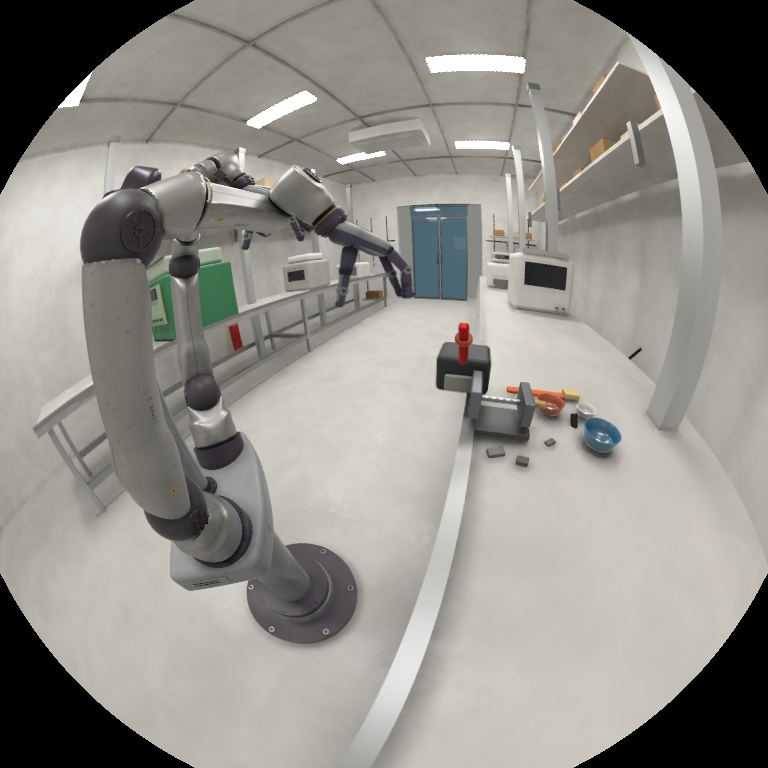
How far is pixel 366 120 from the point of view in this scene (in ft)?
8.902

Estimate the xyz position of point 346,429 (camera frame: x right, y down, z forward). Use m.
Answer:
(-0.304, 0.368, 2.052)

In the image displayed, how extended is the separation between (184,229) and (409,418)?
205.9cm

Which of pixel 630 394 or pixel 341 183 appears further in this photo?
pixel 341 183

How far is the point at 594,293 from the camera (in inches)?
101.53

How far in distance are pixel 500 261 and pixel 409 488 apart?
3.098 meters

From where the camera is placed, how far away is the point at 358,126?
114.48 inches

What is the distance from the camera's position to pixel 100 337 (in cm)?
12.7

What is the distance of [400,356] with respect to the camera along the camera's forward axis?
11.116 ft

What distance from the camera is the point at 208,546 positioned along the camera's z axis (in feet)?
0.967

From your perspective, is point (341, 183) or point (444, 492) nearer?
point (444, 492)

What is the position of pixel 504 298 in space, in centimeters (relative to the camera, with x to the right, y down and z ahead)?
(125.4, -89.0, 238.5)

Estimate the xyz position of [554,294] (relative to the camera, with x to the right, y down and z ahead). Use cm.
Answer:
(135.8, -71.3, 165.9)

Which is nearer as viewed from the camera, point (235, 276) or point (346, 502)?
point (346, 502)

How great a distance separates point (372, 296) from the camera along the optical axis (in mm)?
6630

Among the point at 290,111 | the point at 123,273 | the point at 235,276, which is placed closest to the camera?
the point at 123,273

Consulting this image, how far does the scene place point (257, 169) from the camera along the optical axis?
11.374ft

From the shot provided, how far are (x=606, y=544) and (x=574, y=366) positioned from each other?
82.4cm

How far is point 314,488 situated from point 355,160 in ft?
21.531

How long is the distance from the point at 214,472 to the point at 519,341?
1.359 m

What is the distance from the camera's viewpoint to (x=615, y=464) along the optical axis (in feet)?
1.344

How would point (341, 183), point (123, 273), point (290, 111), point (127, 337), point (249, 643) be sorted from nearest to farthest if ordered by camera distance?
point (123, 273) → point (127, 337) → point (249, 643) → point (290, 111) → point (341, 183)

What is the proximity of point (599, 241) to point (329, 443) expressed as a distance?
4.034 metres
